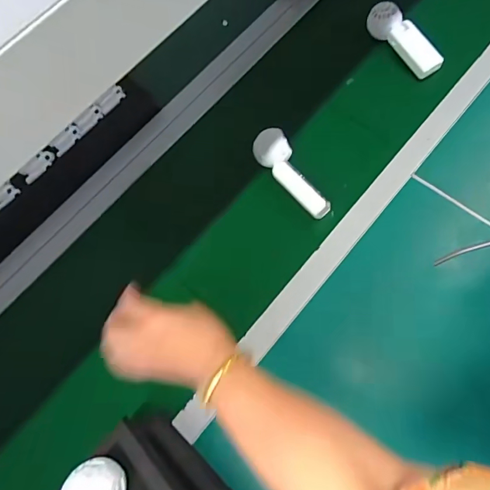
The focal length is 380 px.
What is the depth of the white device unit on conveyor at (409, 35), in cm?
68.8
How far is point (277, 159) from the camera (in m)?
0.590
